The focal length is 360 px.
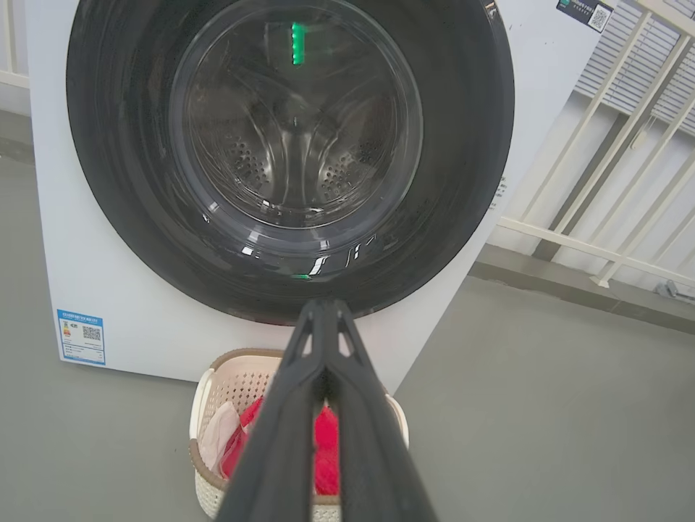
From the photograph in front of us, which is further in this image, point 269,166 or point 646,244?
point 646,244

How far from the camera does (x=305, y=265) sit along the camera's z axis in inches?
19.34

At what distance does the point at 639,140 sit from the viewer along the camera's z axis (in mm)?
1371

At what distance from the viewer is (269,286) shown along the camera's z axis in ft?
1.58

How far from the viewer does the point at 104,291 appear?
0.49 meters

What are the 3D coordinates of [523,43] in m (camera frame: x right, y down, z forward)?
(0.195, -0.240, 0.391)

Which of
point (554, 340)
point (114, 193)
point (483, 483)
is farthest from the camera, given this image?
point (554, 340)

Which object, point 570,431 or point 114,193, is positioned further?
point 570,431

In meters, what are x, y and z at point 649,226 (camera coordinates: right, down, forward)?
(1.218, -0.139, 1.468)

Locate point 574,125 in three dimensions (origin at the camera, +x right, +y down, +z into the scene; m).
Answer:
(0.871, -0.520, 1.384)

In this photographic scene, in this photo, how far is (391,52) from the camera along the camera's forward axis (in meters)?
0.37

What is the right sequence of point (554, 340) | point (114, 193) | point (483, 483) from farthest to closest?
point (554, 340) → point (483, 483) → point (114, 193)

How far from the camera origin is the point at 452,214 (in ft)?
1.47

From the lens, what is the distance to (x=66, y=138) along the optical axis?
1.235 ft

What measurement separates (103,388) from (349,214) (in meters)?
0.49

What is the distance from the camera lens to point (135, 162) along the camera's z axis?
0.38 metres

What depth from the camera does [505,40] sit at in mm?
350

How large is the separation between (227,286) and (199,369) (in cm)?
21.0

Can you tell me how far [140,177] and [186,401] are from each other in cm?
38.4

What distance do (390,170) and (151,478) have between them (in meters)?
0.52

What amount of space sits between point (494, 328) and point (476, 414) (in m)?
0.42

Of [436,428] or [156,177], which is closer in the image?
[156,177]

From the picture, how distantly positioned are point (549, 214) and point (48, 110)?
175.0cm
